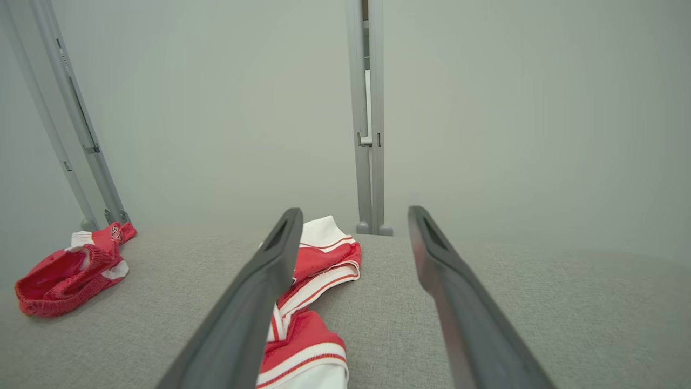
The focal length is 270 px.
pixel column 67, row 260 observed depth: 34.2cm
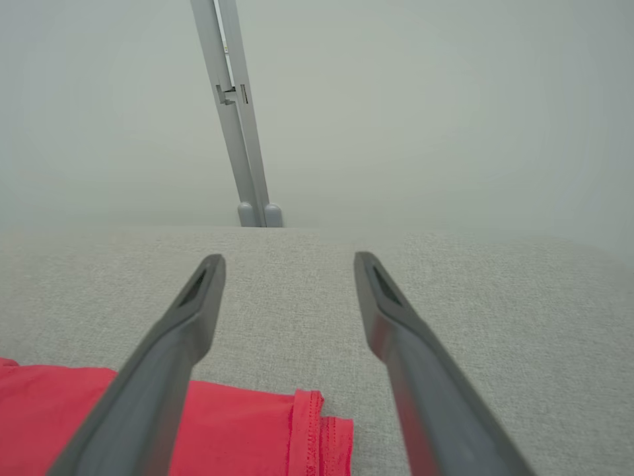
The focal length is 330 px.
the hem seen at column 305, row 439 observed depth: 21.2cm
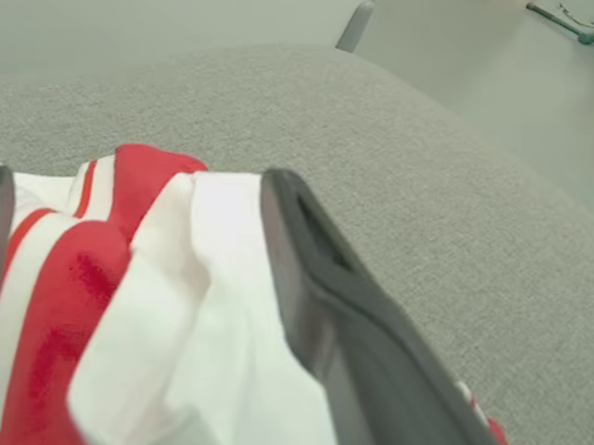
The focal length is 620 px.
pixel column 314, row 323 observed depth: 8.7cm
